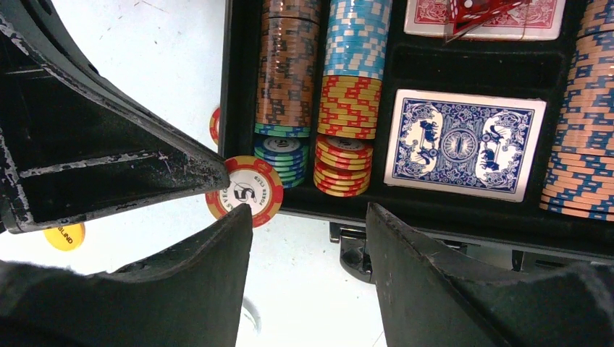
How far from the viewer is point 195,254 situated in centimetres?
8.5

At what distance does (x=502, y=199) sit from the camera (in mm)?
204

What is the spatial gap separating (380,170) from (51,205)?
0.597ft

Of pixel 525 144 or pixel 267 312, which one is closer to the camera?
pixel 525 144

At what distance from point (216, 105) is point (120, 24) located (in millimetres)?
112

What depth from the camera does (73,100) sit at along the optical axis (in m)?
0.124

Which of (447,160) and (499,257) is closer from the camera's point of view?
(447,160)

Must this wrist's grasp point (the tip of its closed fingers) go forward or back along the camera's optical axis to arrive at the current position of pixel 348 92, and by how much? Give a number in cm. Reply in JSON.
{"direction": "forward", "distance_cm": 4.3}

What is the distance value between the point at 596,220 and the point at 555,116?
0.067 m

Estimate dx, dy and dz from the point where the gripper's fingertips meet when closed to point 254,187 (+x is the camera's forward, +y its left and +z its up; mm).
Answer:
(10, 28, 10)

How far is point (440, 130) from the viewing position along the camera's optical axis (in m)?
0.204

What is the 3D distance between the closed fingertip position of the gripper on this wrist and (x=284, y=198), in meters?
0.069

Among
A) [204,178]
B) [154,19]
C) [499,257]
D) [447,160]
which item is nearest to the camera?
[204,178]

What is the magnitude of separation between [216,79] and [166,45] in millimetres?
53

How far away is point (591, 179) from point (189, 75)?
0.289 meters

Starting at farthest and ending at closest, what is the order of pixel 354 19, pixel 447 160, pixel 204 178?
pixel 447 160 > pixel 354 19 > pixel 204 178

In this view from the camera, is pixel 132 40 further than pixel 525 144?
Yes

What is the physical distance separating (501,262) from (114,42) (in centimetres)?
36.6

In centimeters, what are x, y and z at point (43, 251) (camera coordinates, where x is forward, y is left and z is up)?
(32.4, 28.0, -8.1)

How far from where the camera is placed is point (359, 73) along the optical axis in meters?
0.190

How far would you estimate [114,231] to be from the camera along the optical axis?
30.2 cm

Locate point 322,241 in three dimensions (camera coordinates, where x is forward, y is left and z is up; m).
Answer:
(0.261, -0.011, -0.056)

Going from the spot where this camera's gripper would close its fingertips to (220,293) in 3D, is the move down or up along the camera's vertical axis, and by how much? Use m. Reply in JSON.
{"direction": "down", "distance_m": 0.019}

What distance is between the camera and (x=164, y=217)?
28.8 cm

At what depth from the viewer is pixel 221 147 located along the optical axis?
0.693 ft

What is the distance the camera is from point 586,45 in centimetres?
17.5

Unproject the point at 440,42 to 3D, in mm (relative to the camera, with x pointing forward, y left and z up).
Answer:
(204, -86, 87)
